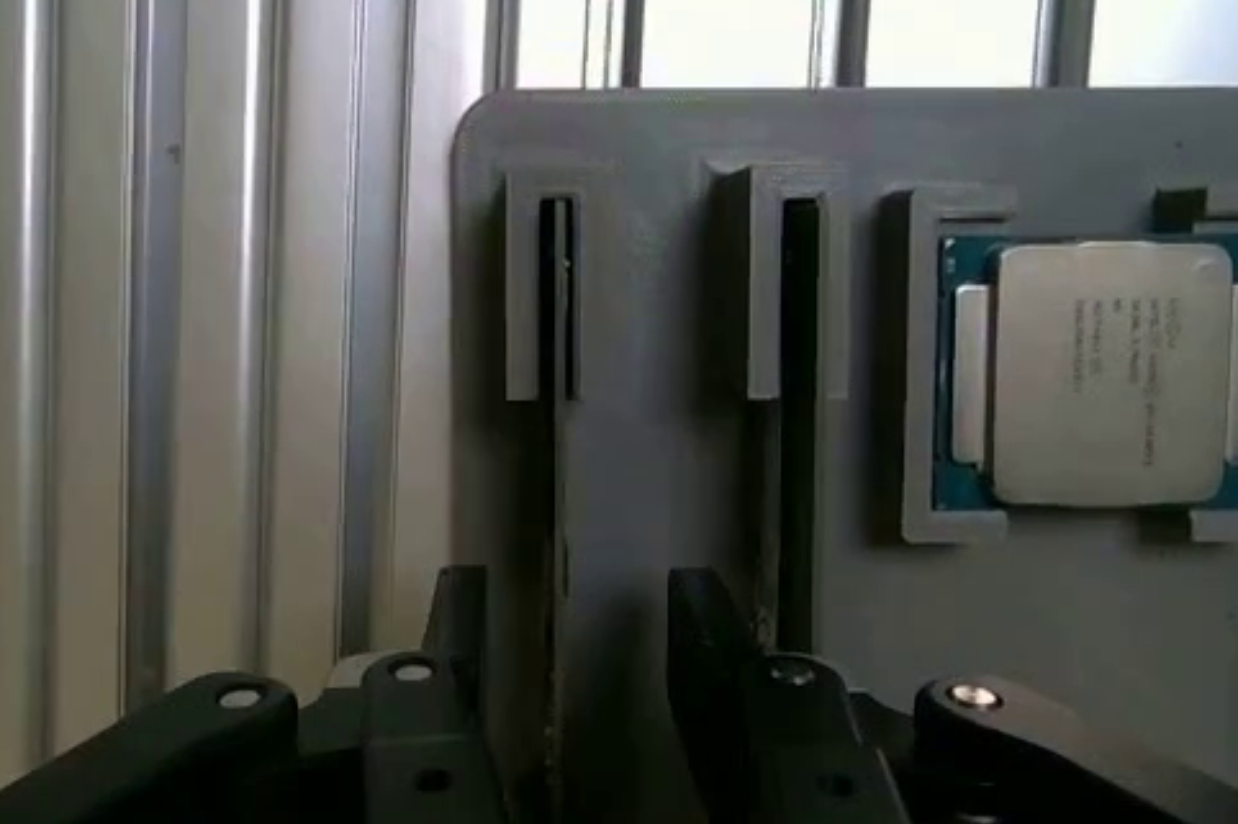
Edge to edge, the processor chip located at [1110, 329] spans 3.7 centimeters.
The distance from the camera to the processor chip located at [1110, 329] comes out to 15.7 centimeters.
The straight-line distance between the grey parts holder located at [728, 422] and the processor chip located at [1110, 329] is 6.1 centimeters.
